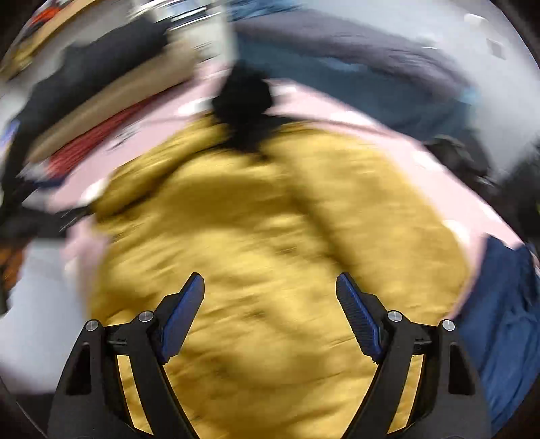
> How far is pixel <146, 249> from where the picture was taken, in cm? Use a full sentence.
The z-distance from the camera to pixel <146, 249> is 22.2 cm.
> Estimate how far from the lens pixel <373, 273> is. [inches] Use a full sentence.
Along the camera's viewing axis, pixel <373, 273> is 8.2 in out.
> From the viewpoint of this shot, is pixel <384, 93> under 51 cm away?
No
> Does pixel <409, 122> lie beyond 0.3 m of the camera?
Yes
